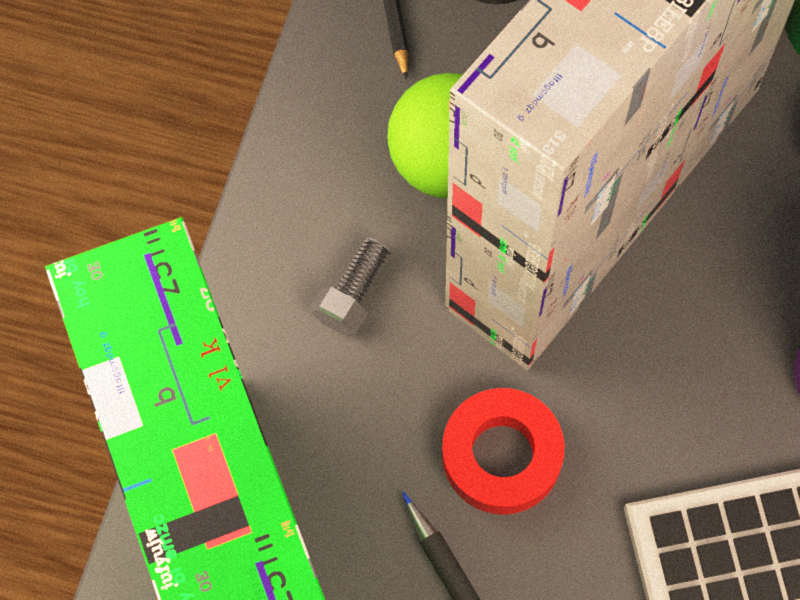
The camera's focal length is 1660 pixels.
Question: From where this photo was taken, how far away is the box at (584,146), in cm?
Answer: Approx. 63.5 centimeters.

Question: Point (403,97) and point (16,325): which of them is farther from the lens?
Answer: Point (16,325).

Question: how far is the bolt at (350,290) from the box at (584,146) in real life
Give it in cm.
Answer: Approx. 26.1 centimeters.

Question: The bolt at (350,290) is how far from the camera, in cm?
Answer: Approx. 87.1 centimeters.

